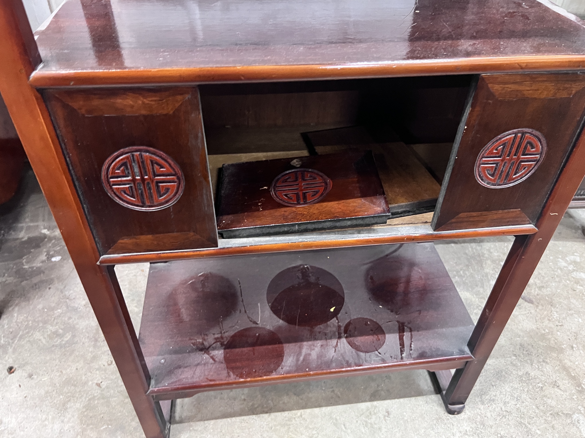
Looking at this photo, what's the depth of the carved shou symbol medallion located at column 143, row 179? Round it. 78 centimeters
What margin of depth does point column 287, row 192 have over point column 51, row 139? Round it. 21 centimeters
Distance of point column 454, row 91 from the lens? Round it. 105 centimeters
Where along the depth axis is point column 236, row 217, counting from the camera? Round it. 90 centimeters
